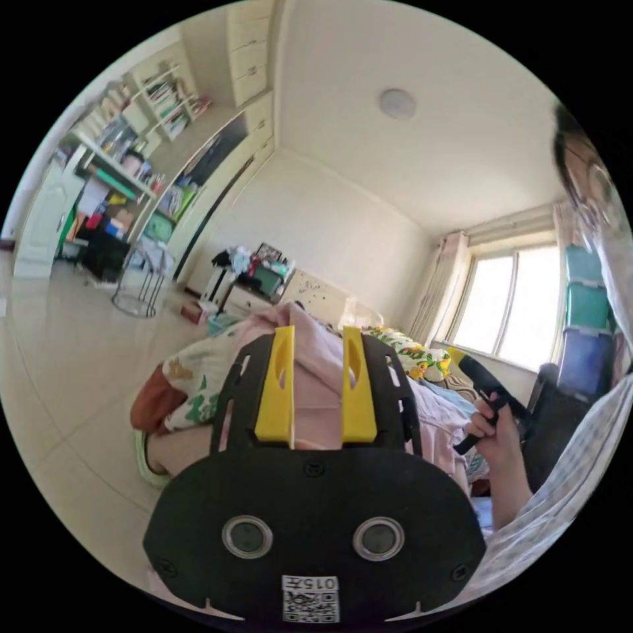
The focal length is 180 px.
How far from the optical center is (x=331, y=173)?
291.8cm

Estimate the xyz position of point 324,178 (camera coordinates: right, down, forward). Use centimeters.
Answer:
(9.8, -277.0, 290.2)

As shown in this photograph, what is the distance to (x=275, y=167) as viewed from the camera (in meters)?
2.713

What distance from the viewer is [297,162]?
2.770 m

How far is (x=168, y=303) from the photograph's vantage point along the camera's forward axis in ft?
5.654

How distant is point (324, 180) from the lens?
2909mm

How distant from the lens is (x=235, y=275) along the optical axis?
222.8 centimetres

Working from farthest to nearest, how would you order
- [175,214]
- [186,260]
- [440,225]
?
[440,225], [186,260], [175,214]

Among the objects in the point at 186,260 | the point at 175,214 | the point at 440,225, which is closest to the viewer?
the point at 175,214

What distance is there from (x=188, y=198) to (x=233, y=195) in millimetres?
1063

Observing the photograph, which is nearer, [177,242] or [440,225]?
[177,242]

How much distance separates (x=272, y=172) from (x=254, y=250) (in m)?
1.643

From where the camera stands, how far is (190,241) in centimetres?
216.4

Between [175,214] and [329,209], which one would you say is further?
[329,209]

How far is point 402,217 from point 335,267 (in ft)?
6.300

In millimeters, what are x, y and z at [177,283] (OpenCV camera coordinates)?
(-2165, -604, 2310)

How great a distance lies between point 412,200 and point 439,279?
5.179ft

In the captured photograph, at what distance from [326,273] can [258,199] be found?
5.966ft

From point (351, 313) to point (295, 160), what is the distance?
10.485 feet

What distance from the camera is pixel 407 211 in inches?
121.55

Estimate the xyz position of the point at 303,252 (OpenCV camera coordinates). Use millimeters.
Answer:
(-258, -1182, 2970)

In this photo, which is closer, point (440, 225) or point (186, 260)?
point (186, 260)

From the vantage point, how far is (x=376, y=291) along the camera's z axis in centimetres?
327.0
